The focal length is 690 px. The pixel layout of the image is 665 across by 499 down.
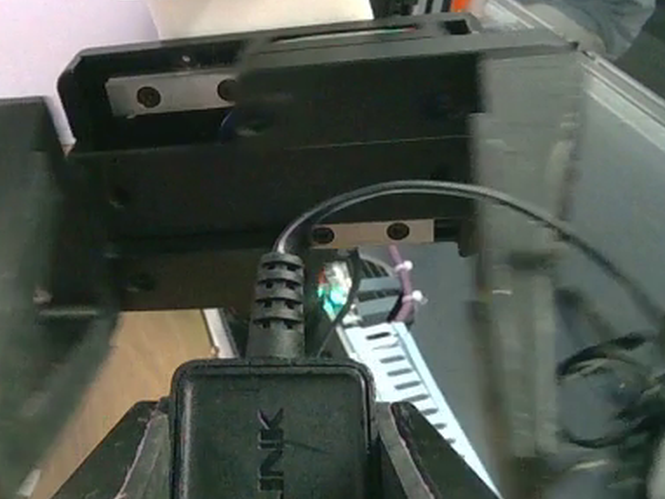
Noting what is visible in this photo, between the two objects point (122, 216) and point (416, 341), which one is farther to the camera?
point (416, 341)

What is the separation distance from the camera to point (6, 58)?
1.874 ft

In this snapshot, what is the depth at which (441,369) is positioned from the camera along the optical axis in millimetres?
469

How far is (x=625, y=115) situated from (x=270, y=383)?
797 mm

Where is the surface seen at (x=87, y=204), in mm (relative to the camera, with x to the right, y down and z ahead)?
(-55, -10, 150)

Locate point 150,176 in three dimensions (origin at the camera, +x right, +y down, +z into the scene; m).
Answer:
(-0.042, -0.017, 0.154)

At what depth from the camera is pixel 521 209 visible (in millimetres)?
115

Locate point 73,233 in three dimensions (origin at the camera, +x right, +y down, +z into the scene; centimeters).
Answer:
(-5.4, -0.3, 13.9)

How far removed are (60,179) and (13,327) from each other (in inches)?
1.44

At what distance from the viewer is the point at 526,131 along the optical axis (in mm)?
122

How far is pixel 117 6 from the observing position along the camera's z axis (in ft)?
1.904

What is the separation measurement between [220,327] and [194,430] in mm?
391

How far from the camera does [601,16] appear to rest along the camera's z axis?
1599mm

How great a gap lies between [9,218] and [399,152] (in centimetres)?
8.1

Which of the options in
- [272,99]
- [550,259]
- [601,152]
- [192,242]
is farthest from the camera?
[601,152]

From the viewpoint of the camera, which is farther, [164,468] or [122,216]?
[122,216]

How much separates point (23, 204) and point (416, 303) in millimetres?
410

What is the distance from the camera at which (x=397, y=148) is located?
15.0 centimetres

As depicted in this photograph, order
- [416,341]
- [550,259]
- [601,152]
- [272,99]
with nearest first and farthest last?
[550,259] → [272,99] → [416,341] → [601,152]

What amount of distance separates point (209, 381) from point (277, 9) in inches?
4.39

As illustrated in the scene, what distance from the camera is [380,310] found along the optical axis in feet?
1.632

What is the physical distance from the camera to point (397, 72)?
13.8 cm

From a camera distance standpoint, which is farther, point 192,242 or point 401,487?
point 192,242
